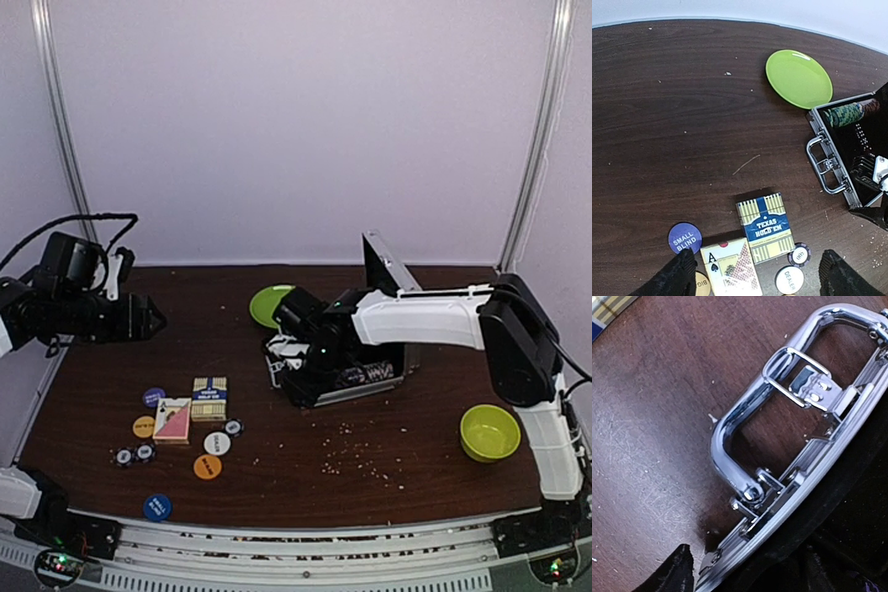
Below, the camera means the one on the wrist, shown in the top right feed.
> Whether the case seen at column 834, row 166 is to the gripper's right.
yes
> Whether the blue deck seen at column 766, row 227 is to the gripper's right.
yes
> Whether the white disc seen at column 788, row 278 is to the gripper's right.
yes
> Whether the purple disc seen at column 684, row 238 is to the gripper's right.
no
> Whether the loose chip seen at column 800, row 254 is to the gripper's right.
yes
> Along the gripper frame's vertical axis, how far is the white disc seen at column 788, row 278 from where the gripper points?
down: 20.4 cm
